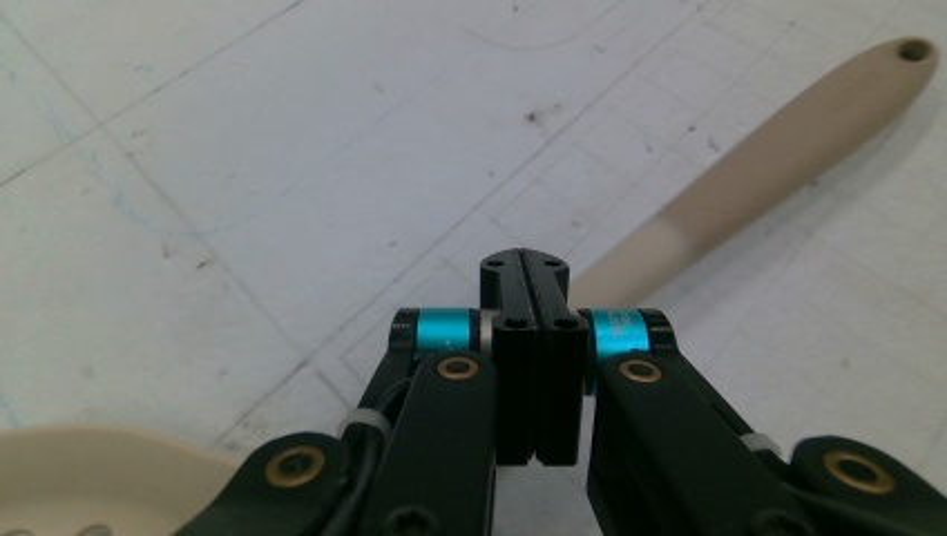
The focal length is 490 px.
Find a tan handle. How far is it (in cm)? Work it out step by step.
Location: (847, 106)
Opposite edges: (733, 149), (773, 203)
Size in pixels = sqrt((773 - 733)**2 + (203 - 149)**2) = 67 px
True size ~ 2.1 cm
Depth = focal length * true size / size in pixels = 490 * 2.1 / 67 = 15.4 cm
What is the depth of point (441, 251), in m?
0.14
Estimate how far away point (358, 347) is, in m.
0.13
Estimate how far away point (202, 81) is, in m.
0.18
